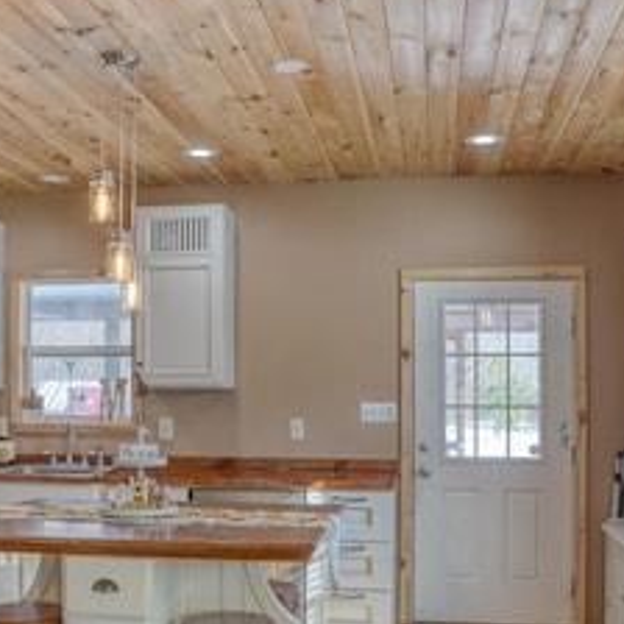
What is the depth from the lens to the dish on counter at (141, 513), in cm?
320.2
